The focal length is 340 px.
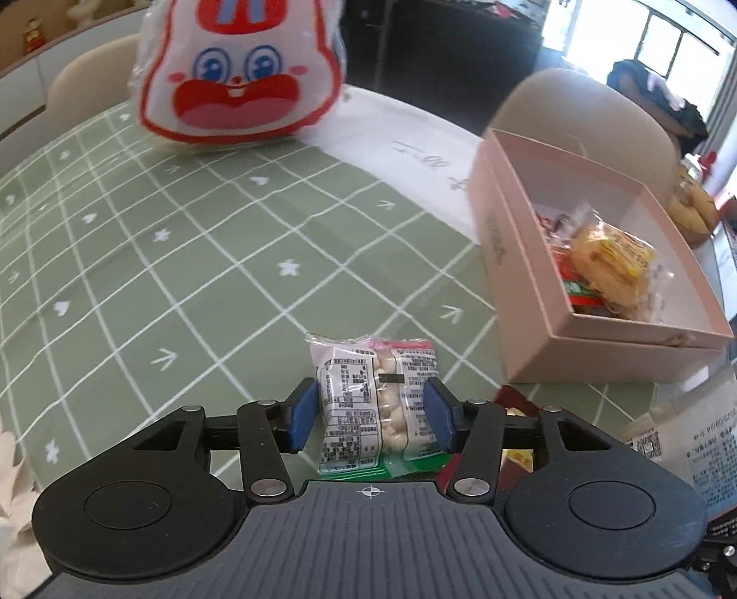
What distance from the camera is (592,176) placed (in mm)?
268

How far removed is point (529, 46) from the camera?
1256 mm

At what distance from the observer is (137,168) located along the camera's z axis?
0.28 m

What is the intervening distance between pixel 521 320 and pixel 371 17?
2290mm

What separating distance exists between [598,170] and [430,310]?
9.19 inches

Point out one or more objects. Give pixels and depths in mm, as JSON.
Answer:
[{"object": "green checked tablecloth", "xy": [184, 258], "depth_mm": 220}]

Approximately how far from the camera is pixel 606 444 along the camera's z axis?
0.213 feet

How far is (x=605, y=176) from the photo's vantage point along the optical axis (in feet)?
0.87

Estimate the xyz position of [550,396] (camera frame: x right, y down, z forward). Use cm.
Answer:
(11.1, 5.6, 18.6)

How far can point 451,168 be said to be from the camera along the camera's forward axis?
324 mm

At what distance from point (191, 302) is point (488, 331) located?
0.19 metres

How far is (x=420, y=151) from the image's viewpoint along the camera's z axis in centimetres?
33.5

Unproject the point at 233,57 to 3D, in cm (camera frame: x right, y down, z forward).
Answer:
(-12.2, -22.2, 23.3)

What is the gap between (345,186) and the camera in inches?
11.14

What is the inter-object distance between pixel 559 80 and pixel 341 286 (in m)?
0.65

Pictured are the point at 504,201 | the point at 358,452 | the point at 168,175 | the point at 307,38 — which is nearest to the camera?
the point at 358,452

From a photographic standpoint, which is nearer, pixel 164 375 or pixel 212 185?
pixel 164 375
